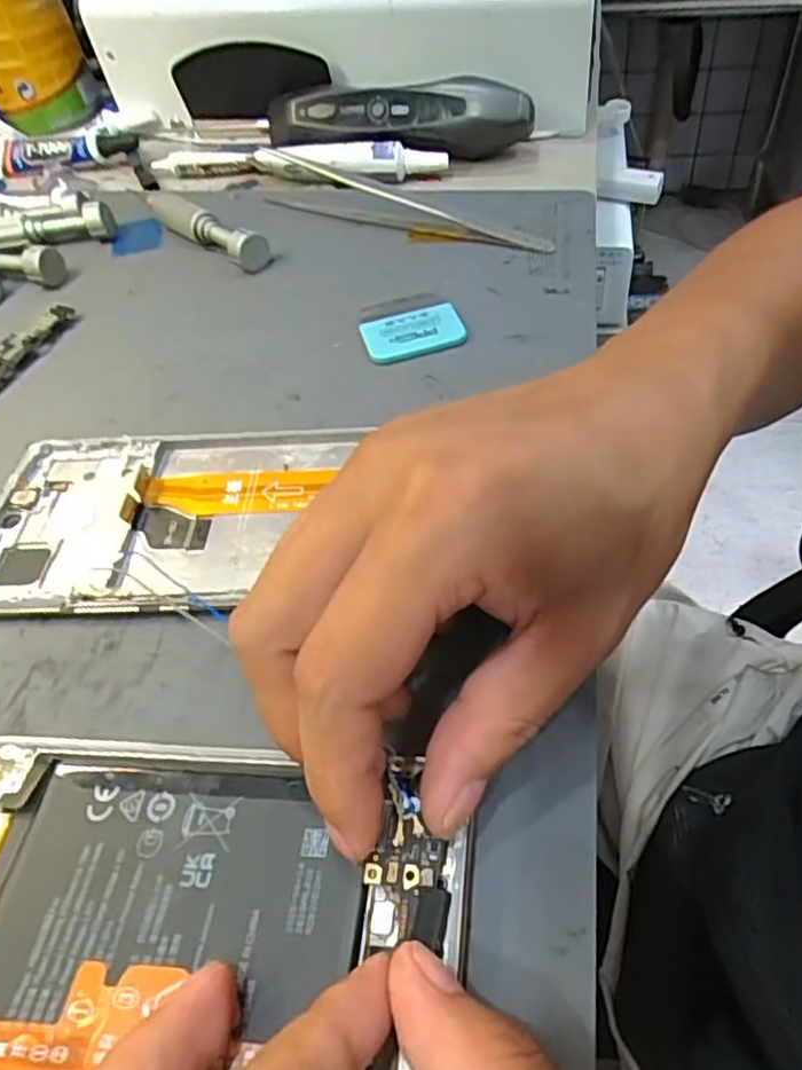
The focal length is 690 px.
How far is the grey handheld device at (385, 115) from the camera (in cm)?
37.3
